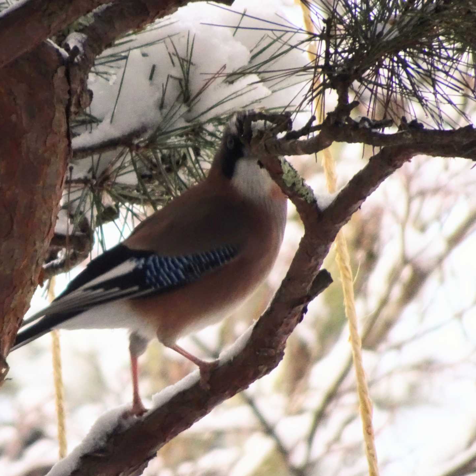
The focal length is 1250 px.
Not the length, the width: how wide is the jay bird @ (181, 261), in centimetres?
~11.6 centimetres
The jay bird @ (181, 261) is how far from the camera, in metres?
~1.168 metres
